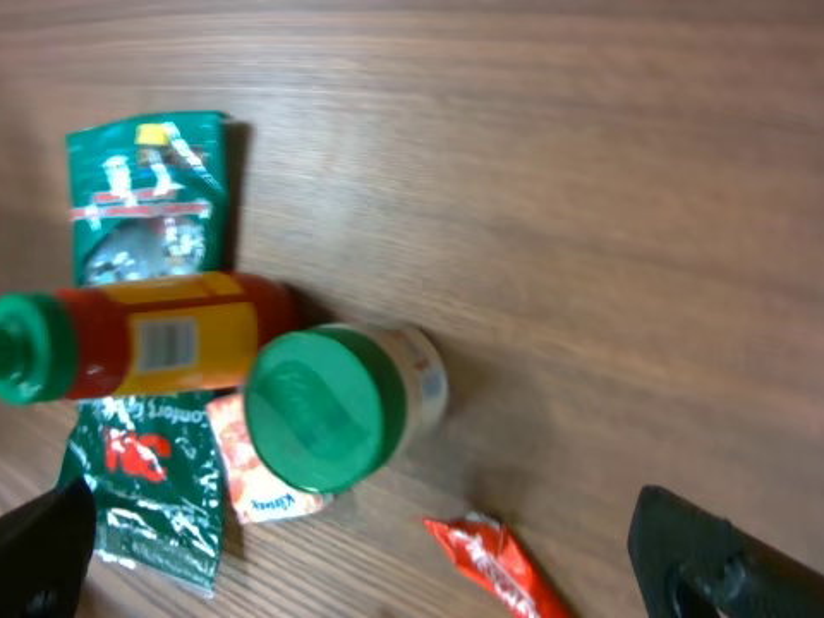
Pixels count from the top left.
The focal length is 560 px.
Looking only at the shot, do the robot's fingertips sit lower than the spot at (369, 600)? No.
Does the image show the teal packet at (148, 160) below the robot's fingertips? No.
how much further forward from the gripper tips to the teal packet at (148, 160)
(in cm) ~27.4 cm.
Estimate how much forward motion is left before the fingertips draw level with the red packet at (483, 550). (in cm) ~12.1 cm.
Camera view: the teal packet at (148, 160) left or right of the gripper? Left.
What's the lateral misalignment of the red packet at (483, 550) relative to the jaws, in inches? 2.2 in right.
